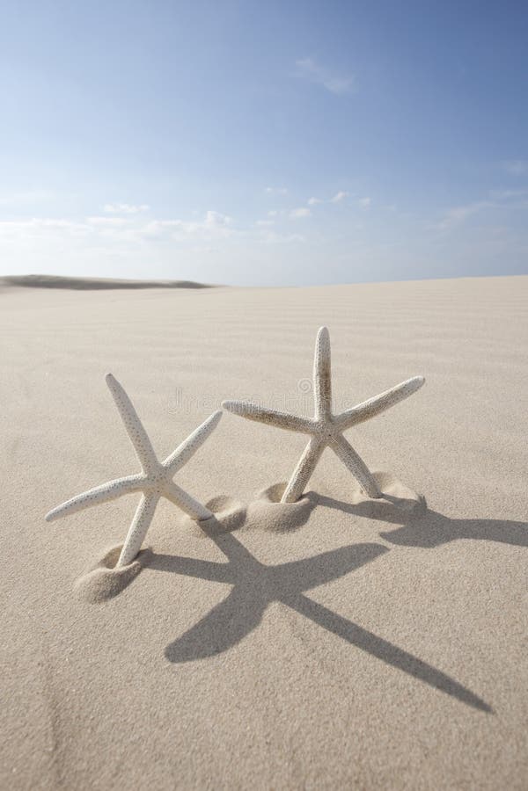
- what is the distance from camera to the starfish at (x=327, y=422) minus the distance to the surface at (x=453, y=632)
Use cm.
- 6.3 centimetres
- What distance separates the surface at (x=143, y=594) from the camera? Use cm.
- 21.0 centimetres
- Q: distance between the starfish at (x=327, y=422) and the surface at (x=143, y=594)? Use cm.
- 11.1 centimetres
- Looking at this photo, what's the depth of the surface at (x=152, y=667)? Use cm.
- 18.3 centimetres
- Camera-to-surface at (x=31, y=631) range? Use cm.
- 19.9 centimetres
